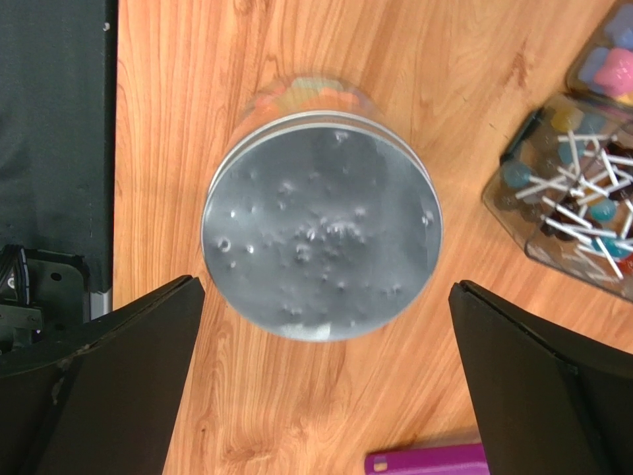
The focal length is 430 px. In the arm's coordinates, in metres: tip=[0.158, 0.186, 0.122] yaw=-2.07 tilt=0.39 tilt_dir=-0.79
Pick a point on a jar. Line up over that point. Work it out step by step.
Jar: at (321, 238)
Spot straight below the gripper: (325, 280)
Error right in the image: about -0.001 m
Error up in the image: about 0.016 m
Image right, in the arm's axes = (cos(yaw), sin(yaw)) = (cos(-2.07), sin(-2.07)) = (-0.479, -0.878)
Image up, in the arm's axes = (-sin(yaw), cos(yaw)) = (0.878, -0.479)
Move = error right * image right + error up * image up = -0.001 * (-0.479, -0.878) + 0.016 * (0.878, -0.479) = (0.015, -0.007) m
Target = tip + move = (0.158, 0.186) + (0.015, -0.007) = (0.173, 0.179) m
Length of the move = sqrt(0.015^2 + (-0.007)^2) = 0.017 m
Already lined up (within 0.02 m)? 0.017 < 0.02, so yes
